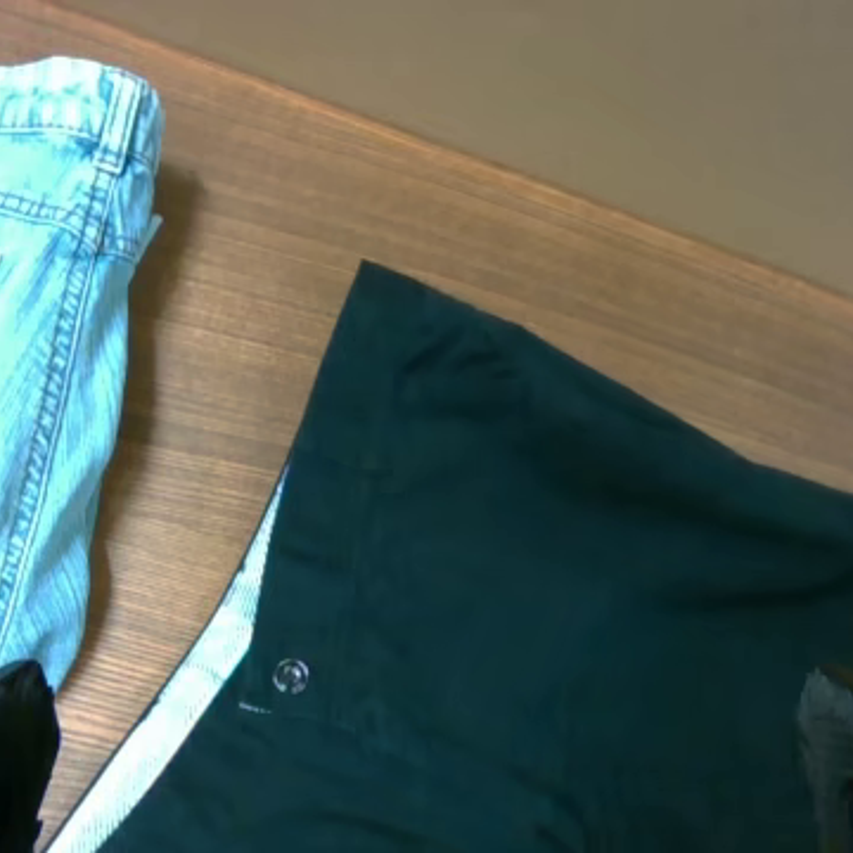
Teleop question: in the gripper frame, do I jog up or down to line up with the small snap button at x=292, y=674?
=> Down
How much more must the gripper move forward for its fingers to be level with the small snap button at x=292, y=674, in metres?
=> Approximately 0.193 metres
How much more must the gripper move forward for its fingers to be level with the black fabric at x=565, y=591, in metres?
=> Approximately 0.251 metres
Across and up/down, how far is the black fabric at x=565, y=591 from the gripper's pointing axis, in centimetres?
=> Right 6.9 centimetres, then down 17.9 centimetres
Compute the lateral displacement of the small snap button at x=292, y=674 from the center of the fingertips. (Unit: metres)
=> Left 0.063 metres
